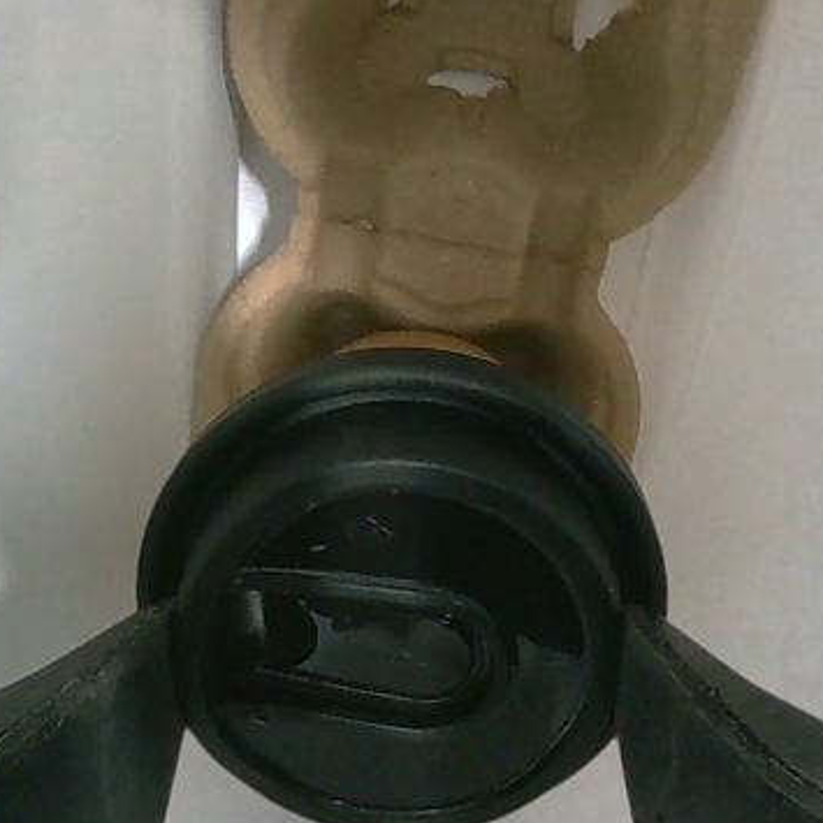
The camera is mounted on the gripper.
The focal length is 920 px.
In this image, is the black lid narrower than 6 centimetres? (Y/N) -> N
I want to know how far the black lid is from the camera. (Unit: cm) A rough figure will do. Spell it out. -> Fourteen centimetres
